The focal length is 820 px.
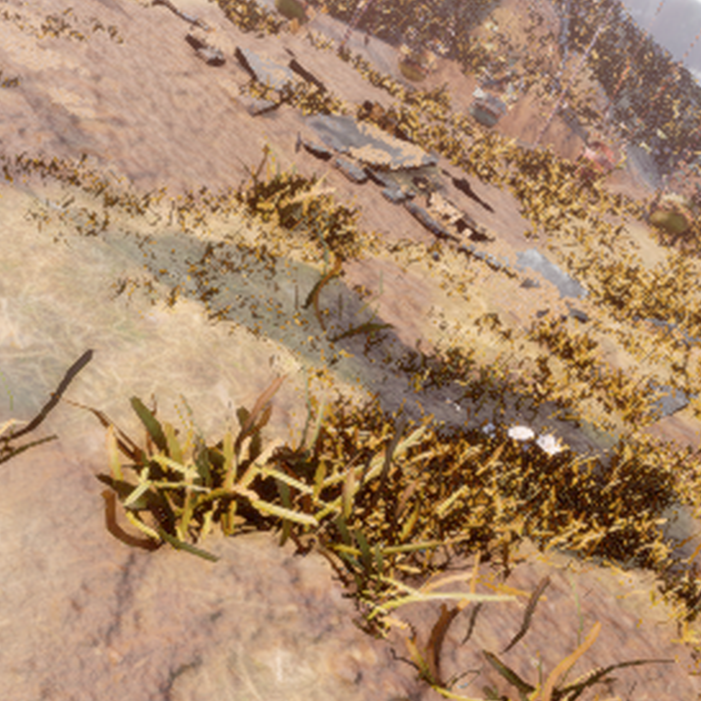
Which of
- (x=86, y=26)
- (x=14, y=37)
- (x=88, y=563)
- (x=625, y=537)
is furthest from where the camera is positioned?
(x=86, y=26)

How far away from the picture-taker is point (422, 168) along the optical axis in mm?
16934

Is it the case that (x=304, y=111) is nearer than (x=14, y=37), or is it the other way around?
(x=14, y=37)

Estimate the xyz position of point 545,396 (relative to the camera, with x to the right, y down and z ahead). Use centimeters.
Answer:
(242, 58, 988)

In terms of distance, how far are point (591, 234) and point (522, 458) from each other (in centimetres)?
1181

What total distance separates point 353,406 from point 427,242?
6.40 m

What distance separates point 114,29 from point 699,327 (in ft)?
37.0

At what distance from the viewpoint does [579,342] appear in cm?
1129

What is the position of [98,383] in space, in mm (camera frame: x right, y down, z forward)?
(-1946, 278, 6632)

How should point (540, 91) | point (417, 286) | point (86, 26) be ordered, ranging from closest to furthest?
point (417, 286) < point (86, 26) < point (540, 91)

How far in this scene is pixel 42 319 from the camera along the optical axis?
7.01m

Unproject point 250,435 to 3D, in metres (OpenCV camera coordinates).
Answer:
(-0.67, 0.60, 5.75)

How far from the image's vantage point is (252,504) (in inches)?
218

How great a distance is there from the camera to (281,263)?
9865 millimetres

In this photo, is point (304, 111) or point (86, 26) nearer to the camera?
point (86, 26)

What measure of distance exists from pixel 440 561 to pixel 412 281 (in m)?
5.68

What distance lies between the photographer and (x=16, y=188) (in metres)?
8.42

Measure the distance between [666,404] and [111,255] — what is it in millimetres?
7599

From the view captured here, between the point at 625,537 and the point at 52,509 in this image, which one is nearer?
the point at 52,509

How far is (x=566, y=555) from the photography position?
7.31 m

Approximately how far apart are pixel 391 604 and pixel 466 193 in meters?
12.6

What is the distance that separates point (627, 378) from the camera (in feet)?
35.2

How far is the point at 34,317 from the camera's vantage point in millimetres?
6988
